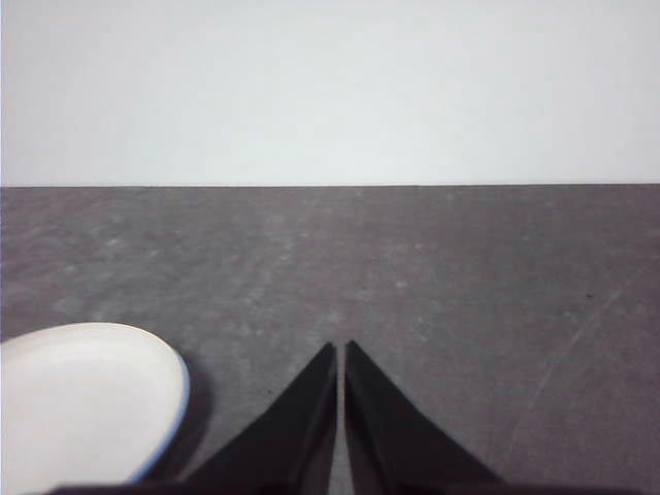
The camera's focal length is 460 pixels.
The depth of pixel <241, 370> is 41.6 centimeters.
From the viewpoint of this photo, pixel <22, 378> is 41.4 centimeters away.
Comparing pixel <599, 380> with pixel <510, 77>, the object at greater depth is pixel <510, 77>.
The distance between the camera and pixel <187, 44> comes out to 69.8 centimeters.
